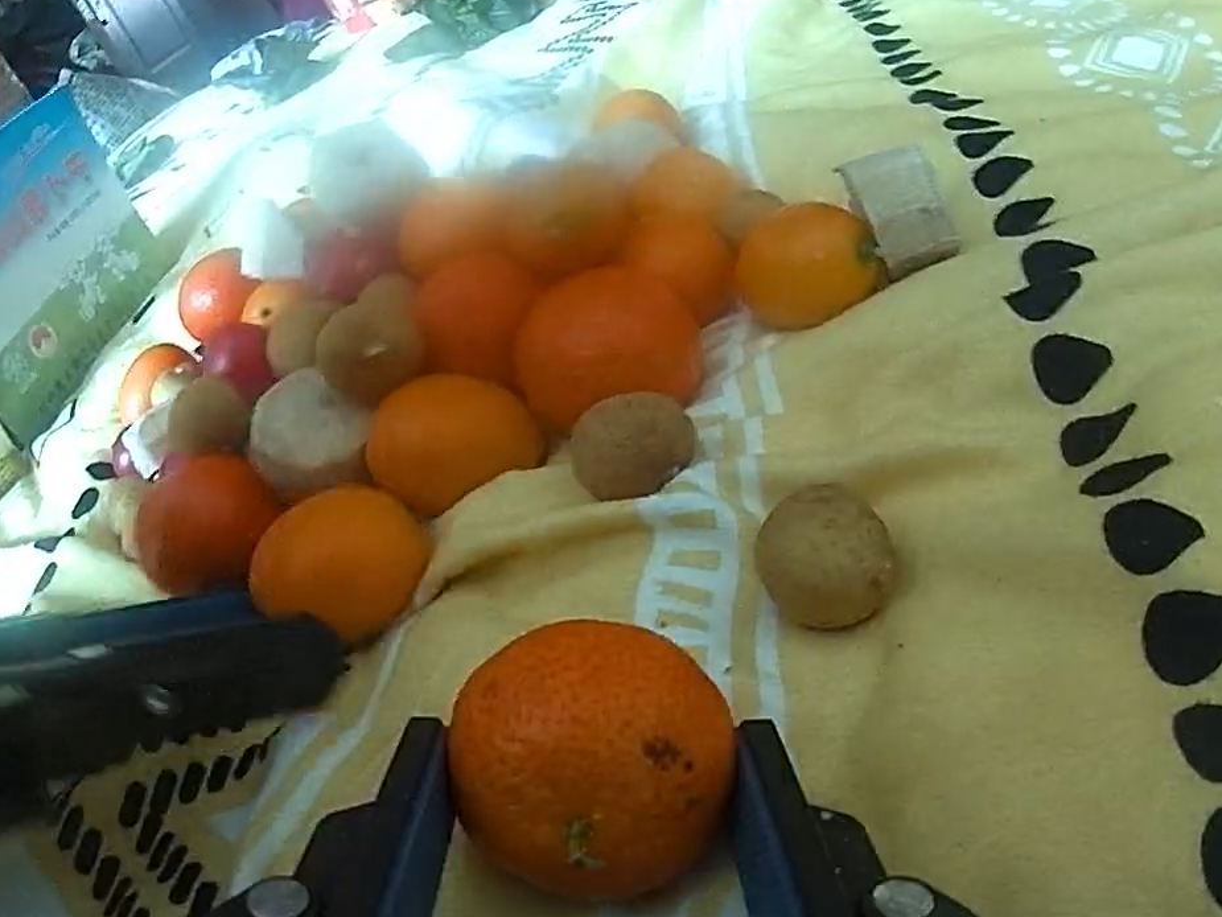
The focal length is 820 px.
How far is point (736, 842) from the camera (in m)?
0.103
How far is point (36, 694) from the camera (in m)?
0.098
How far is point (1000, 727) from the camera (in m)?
0.104
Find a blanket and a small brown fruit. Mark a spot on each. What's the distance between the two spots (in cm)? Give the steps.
Blanket: at (1181, 650), depth ~ 9.3 cm
Small brown fruit: at (828, 567), depth ~ 12.9 cm
Gap across the image ~ 4.8 cm
Depth gap = 12.9 - 9.3 = 3.6 cm
Straight-line distance = sqrt(gap across the image**2 + depth gap**2) = sqrt(4.8**2 + 3.6**2) = 6.0 cm
